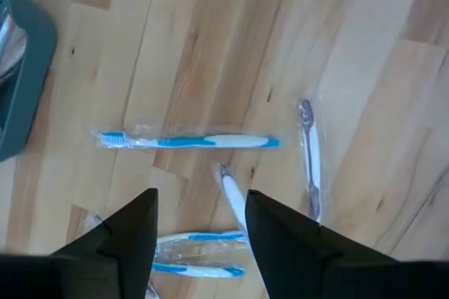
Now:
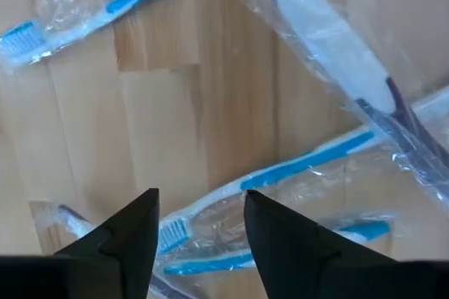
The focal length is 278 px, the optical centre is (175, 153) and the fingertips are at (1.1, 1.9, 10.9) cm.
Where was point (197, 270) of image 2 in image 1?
[156, 269]
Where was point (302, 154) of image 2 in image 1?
[218, 232]
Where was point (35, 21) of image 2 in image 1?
[124, 132]
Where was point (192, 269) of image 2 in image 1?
[155, 268]
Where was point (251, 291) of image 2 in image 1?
[177, 287]
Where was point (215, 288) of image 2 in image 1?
[160, 280]
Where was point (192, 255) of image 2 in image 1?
[158, 261]
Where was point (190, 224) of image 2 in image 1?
[159, 246]
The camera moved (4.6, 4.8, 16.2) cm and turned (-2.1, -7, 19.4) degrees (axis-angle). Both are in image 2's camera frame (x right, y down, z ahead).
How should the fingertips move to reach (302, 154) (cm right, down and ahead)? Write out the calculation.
Match in image 1: (218, 232)
Lens distortion: small
Without the rotation = (218, 232) rotated by (2.1, 7, -19.4) degrees = (275, 199)
Parallax in y = 199 - 154 = 45 px
Pixels from centre = 199 - 153 = 46 px
Depth = (focal length * move down - pixels from centre * move ahead) / parallax = (278 * 4.8 - 46 * 16.2) / 45 = (1334.4 - 745.2) / 45 = 589.2 / 45 = 13.1 cm
Right of the camera = (x - centre x) * depth / focal length = (302 - 175) * 13.1 / 278 = 6.0 cm
Down from the camera = (y - centre y) * depth / focal length = (154 - 153) * 13.1 / 278 = 0.0 cm
From the fingertips = (right, down, depth) - fingertips = (6.0, 0.0, 13.1) - (1.1, 1.9, 10.9) = (4.9, -1.9, 2.2) cm
If I closed now, would that point be between the fingertips? no
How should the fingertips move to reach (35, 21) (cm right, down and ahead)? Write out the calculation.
Match in image 1: (124, 132)
Lens distortion: small
Without the rotation = (124, 132) rotated by (2.1, 7, -19.4) degrees = (152, 135)
Parallax in x = 152 - 35 = 117 px
Pixels from centre = 152 - 175 = -23 px
Depth = (focal length * move right - pixels from centre * move ahead) / parallax = (278 * 4.6 - (-23) * 16.2) / 117 = (1278.8 - (-372.6)) / 117 = 1651.4 / 117 = 14.1 cm
Right of the camera = (x - centre x) * depth / focal length = (35 - 175) * 14.1 / 278 = -7.1 cm
Down from the camera = (y - centre y) * depth / focal length = (21 - 153) * 14.1 / 278 = -6.7 cm
From the fingertips = (right, down, depth) - fingertips = (-7.1, -6.7, 14.1) - (1.1, 1.9, 10.9) = (-8.2, -8.6, 3.2) cm
If I closed now, would that point be between the fingertips? no
